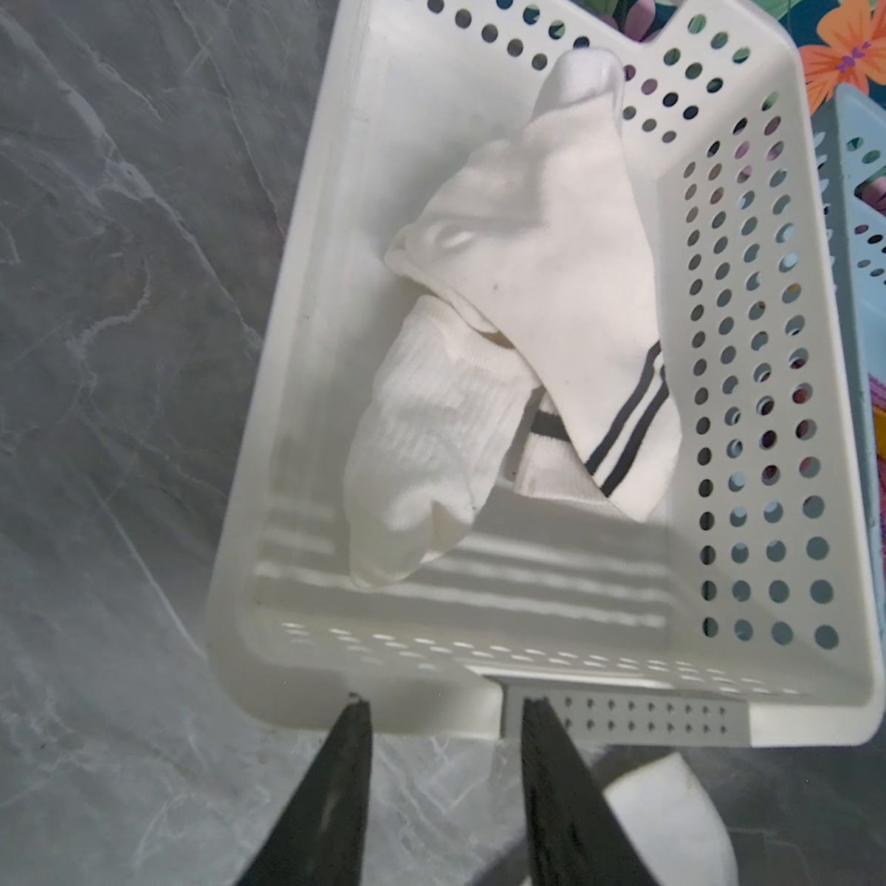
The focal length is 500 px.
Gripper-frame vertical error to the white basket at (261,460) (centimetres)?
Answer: The gripper should go 3.9 centimetres up.
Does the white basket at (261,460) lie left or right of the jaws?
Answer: Looks like left.
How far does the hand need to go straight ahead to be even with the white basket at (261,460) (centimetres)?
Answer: I'd say 2.8 centimetres.
